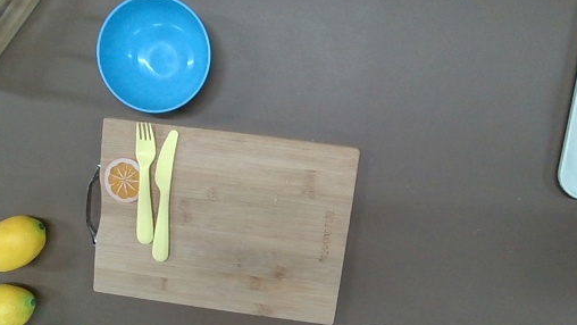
Does the orange near (120, 173) fit in 2 cm of space side to side? Yes or no? No.
What's the distance to the orange near (120, 173) from the camera position? Reply in plain English. The camera is 57.2 cm from the orange near (120, 173).
